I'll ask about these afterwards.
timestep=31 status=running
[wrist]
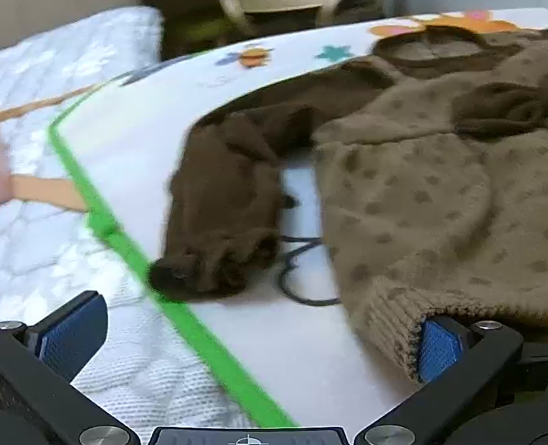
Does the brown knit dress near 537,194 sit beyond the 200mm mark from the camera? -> yes
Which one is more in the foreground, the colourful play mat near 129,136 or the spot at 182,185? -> spot at 182,185
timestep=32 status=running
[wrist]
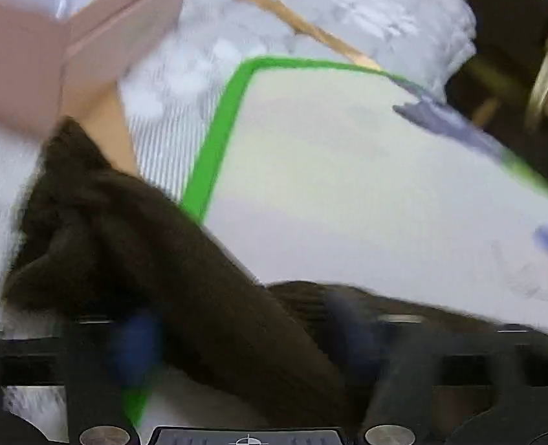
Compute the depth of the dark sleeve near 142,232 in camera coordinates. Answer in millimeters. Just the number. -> 109
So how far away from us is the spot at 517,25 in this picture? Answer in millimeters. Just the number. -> 1085
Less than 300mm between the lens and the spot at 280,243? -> yes
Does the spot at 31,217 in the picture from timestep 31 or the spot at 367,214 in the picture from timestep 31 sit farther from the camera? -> spot at 31,217 in the picture from timestep 31
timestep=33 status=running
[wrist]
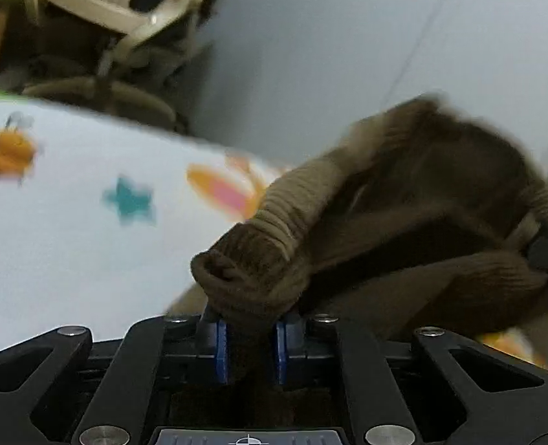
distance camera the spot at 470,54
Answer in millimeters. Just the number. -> 797
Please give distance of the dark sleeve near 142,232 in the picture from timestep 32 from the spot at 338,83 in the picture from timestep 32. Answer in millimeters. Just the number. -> 259
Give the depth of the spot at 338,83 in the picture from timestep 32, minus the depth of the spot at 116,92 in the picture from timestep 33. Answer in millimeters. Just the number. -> -937
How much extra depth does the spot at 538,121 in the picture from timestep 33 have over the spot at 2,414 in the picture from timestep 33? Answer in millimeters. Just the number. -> 646
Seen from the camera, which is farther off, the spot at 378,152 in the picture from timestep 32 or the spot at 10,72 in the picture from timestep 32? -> spot at 378,152 in the picture from timestep 32
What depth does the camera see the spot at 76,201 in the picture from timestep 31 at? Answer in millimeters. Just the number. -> 387
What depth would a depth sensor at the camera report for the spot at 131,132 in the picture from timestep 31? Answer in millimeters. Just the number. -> 465
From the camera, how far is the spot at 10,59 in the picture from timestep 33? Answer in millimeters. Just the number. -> 1331
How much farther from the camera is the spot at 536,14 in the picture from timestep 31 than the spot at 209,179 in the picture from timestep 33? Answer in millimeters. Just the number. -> 134
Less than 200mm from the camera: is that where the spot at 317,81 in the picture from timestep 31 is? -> no
